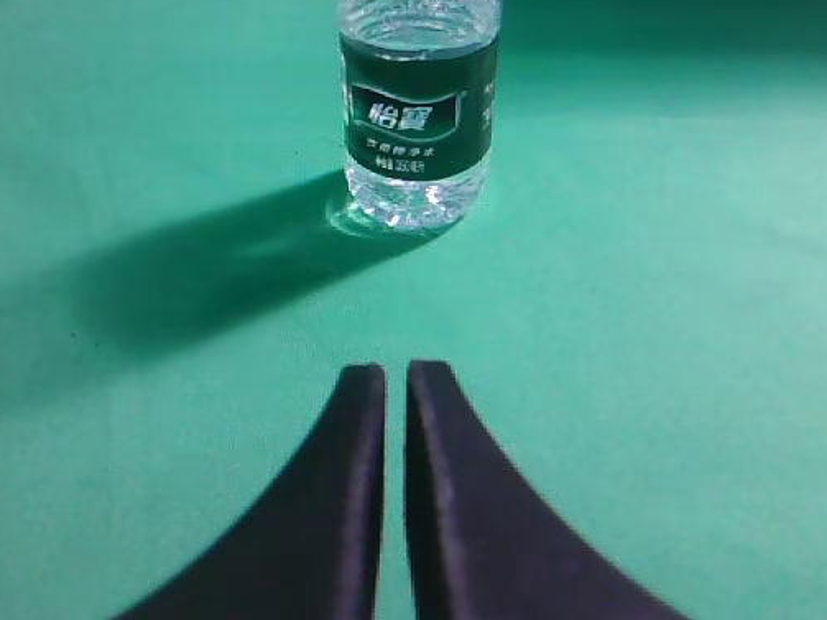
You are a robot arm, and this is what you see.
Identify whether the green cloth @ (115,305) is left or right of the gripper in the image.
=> left
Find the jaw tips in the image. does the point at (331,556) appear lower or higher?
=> lower
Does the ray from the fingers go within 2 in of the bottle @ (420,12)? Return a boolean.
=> true
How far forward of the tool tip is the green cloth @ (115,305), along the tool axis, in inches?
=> around 6.7 in
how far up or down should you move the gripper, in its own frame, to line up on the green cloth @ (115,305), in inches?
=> down by 2.7 in
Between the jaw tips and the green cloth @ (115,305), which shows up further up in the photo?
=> the green cloth @ (115,305)
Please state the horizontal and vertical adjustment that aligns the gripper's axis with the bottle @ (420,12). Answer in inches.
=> right by 0.3 in / up by 1.5 in
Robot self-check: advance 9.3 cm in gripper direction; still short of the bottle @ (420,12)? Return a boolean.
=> true
